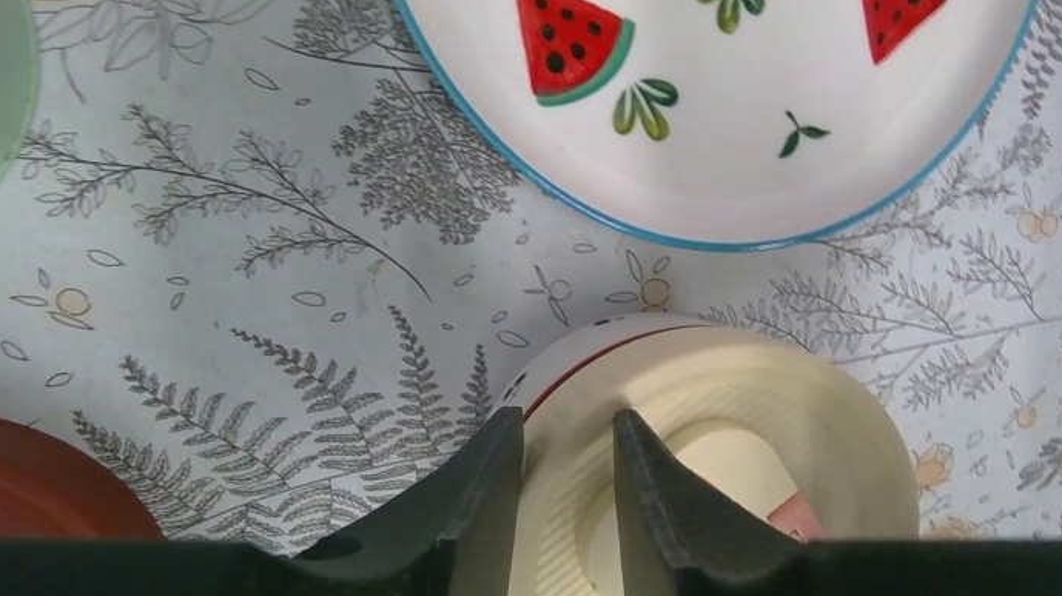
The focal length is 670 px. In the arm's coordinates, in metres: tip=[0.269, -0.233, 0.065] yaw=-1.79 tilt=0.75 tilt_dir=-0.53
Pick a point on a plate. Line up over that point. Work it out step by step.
Plate: at (677, 88)
Going straight down, the gripper lands at: (568, 421)
Error right in the image ~ 0.047 m
Error up in the image ~ 0.083 m
Image right, in the arm's axes = (cos(yaw), sin(yaw)) = (cos(-1.79), sin(-1.79)) = (-0.217, -0.976)
Image up, in the arm's axes = (-sin(yaw), cos(yaw)) = (0.976, -0.217)
Move = error right * image right + error up * image up = 0.047 * (-0.217, -0.976) + 0.083 * (0.976, -0.217) = (0.071, -0.064) m
Goal = tip + move = (0.269, -0.233) + (0.071, -0.064) = (0.340, -0.297) m
Distance to move = sqrt(0.071**2 + (-0.064)**2) = 0.096 m
Lined up before moving (within 0.02 m)? 0.096 >= 0.02, so no
